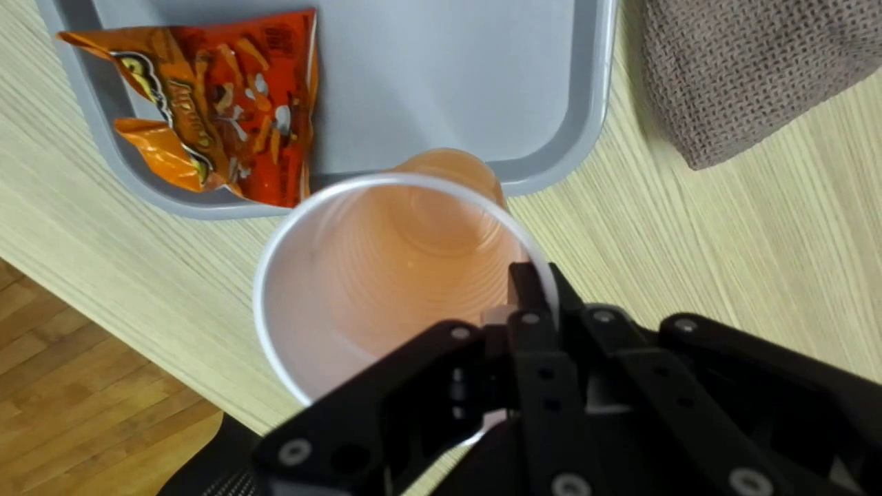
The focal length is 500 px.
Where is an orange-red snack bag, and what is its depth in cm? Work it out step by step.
Location: (224, 76)
Edge pixels: (187, 27), (202, 191)
Size in pixels = √((202 - 187)² + (191 - 27)²) = 165 px
Physical size ≈ 8.0 cm
Distance from the camera = focal length × physical size / size in pixels = 500 × 8.0 / 165 = 24.2 cm
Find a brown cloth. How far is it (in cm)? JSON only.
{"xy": [748, 59], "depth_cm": 26.5}
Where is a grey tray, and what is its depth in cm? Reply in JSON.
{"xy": [470, 74], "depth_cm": 30.5}
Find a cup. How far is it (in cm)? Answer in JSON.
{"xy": [390, 253], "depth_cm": 23.8}
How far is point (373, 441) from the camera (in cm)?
8.5
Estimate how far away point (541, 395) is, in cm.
8.9
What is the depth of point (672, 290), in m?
0.400
